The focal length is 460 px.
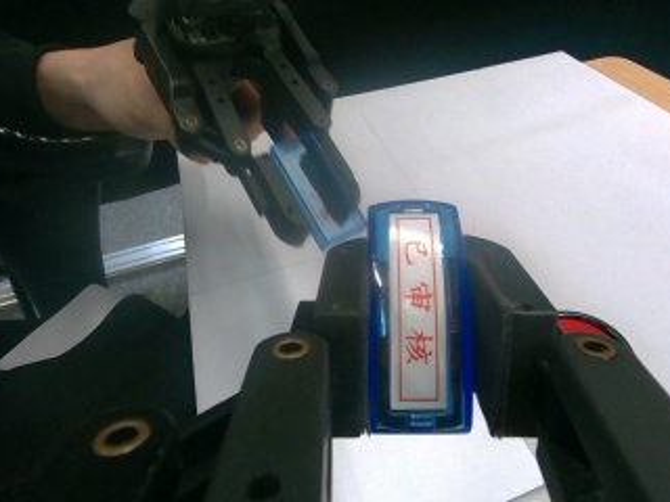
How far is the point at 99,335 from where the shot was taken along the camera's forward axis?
38.6 cm

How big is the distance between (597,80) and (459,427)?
559 millimetres

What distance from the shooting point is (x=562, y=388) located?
65 millimetres

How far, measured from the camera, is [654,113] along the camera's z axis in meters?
0.447

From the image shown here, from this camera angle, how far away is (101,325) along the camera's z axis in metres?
0.394

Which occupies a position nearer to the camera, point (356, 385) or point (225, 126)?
point (356, 385)

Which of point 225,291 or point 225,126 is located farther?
point 225,291

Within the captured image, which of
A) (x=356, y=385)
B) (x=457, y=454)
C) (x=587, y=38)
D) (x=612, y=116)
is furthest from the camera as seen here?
(x=587, y=38)

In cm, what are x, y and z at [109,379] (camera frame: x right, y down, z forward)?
(-16.2, 9.3, 34.2)

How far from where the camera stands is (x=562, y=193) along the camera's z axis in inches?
14.71

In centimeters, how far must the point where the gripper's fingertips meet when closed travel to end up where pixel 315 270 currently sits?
23.4

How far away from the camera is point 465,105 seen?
490 millimetres

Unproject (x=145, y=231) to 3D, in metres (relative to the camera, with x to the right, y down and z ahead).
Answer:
(-0.577, -0.061, 1.447)

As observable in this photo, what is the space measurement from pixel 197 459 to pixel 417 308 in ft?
0.150

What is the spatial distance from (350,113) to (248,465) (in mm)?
486

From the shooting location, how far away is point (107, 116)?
27.8 cm

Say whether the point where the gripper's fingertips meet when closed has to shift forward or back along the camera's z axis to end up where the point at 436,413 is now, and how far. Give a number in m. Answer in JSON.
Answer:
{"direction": "back", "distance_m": 0.027}

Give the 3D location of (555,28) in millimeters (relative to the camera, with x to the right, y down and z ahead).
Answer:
(412, -416, 810)

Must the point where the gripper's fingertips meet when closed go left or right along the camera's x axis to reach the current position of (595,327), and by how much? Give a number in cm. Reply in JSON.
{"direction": "right", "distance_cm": 13.9}

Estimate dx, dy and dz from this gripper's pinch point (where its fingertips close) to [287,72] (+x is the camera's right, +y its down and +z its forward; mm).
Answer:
(-40, -93, 106)

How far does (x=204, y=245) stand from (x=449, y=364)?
0.319 metres

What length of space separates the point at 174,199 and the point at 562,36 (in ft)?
3.988

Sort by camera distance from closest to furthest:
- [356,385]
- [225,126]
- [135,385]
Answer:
[356,385], [225,126], [135,385]

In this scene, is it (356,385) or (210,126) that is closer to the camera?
(356,385)

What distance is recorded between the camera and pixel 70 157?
34.5cm

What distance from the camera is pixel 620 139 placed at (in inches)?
16.58

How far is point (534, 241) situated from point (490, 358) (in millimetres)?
289
